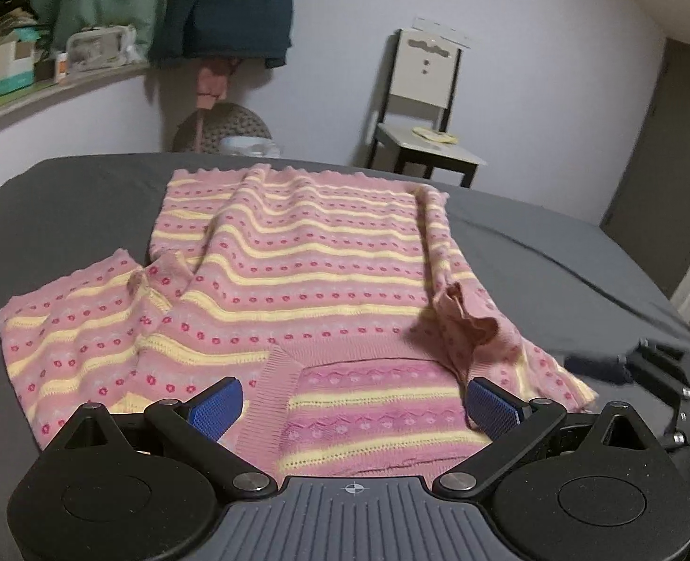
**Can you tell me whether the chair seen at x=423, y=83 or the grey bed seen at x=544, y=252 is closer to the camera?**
the grey bed

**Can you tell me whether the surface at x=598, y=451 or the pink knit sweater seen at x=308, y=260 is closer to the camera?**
the surface at x=598, y=451

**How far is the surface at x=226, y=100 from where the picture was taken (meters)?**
1.442 m

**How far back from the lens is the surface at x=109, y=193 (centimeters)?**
40.9 cm

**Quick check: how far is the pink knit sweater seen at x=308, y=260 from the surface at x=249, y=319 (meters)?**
0.104 m

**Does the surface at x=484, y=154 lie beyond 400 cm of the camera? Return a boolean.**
false

